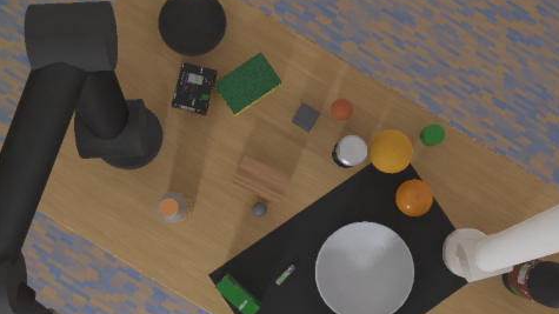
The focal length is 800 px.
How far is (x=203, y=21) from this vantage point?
4.999 feet

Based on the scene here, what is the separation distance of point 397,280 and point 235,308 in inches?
12.00

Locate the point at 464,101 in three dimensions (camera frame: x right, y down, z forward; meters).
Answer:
(0.534, -0.160, 2.280)

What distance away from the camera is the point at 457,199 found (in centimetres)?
151.5

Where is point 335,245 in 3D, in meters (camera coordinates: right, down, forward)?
(0.105, 0.164, 1.488)

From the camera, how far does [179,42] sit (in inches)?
59.72

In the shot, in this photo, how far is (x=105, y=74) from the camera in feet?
3.787

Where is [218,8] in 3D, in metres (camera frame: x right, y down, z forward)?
(-0.116, -0.281, 1.511)

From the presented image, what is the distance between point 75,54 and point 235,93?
46.4cm

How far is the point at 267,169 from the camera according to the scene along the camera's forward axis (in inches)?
58.40

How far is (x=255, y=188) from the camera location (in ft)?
4.859

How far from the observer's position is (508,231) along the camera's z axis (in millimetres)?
1128

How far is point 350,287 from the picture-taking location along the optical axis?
149.9 centimetres

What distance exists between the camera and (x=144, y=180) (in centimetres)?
151.0
